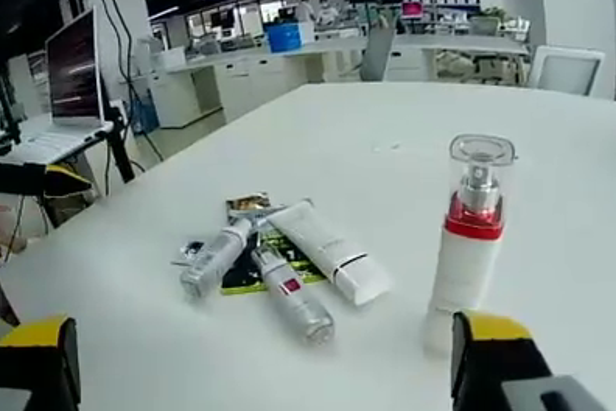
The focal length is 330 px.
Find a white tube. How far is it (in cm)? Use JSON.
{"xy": [349, 268], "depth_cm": 28.2}
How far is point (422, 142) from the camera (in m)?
0.557
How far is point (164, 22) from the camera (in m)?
5.366
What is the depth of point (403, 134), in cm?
61.0
